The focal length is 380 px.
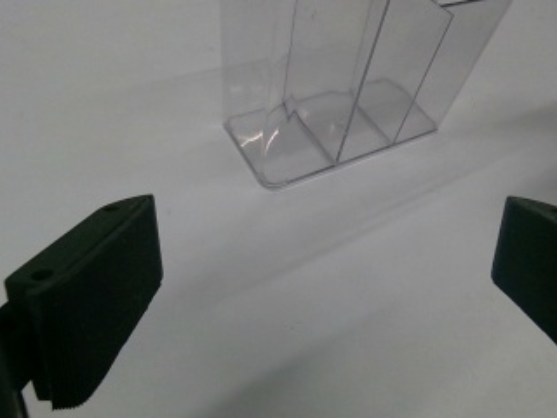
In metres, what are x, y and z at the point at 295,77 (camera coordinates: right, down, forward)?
(0.007, -0.052, 0.148)

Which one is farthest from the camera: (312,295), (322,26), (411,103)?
(411,103)

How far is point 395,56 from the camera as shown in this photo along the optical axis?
0.162 m

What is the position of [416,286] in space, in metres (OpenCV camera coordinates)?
(0.064, 0.036, 0.171)

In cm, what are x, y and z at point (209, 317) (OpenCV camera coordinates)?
(-2.8, 4.4, 15.5)

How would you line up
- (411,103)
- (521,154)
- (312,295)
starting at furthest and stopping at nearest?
(521,154) → (411,103) → (312,295)

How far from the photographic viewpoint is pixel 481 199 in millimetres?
207

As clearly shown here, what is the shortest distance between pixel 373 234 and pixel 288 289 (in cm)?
5.3

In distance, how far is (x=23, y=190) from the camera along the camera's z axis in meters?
0.184

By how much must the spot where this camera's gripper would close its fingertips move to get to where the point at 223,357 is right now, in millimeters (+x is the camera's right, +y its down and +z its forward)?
(-38, 50, 34)

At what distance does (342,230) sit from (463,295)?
6.4 cm

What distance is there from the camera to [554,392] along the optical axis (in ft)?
0.486

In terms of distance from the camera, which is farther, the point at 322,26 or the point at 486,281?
the point at 486,281

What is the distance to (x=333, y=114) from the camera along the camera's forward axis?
17.4 centimetres

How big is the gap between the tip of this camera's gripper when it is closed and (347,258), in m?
0.068

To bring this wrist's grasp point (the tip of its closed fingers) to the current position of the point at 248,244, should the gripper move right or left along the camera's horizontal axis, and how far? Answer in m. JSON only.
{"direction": "left", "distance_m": 0.031}

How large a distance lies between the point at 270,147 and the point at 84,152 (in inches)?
3.91

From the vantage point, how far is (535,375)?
0.152 metres

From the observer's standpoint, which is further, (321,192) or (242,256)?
(321,192)

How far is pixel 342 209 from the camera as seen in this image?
0.194 metres

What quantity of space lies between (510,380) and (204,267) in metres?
0.138

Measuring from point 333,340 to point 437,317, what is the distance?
4.9cm

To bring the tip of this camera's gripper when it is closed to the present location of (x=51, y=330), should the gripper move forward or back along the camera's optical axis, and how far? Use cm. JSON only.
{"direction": "back", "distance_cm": 5.1}

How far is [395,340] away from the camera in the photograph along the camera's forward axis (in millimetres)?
156

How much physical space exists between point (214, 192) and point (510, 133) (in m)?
0.201

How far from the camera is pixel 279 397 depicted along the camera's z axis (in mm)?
140

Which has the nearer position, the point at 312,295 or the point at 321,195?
the point at 312,295
